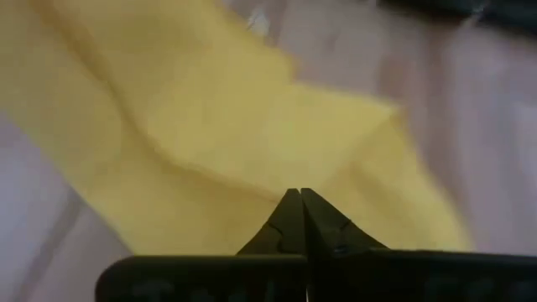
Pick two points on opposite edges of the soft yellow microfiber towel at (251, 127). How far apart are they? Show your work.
True size ≈ 28.2 cm
Edges: (21, 127), (403, 127)
Apparent size = 403 - 21 = 382 px
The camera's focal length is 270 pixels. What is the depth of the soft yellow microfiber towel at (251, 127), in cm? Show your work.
Depth = focal length × true size / apparent size = 270 × 28.2 / 382 = 19.9 cm
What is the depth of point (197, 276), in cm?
3.5
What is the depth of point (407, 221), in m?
0.184
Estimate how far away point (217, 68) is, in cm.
22.5
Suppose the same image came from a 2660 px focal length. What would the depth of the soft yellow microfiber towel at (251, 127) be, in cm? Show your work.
Depth = focal length × true size / apparent size = 2660 × 28.2 / 382 = 196.4 cm
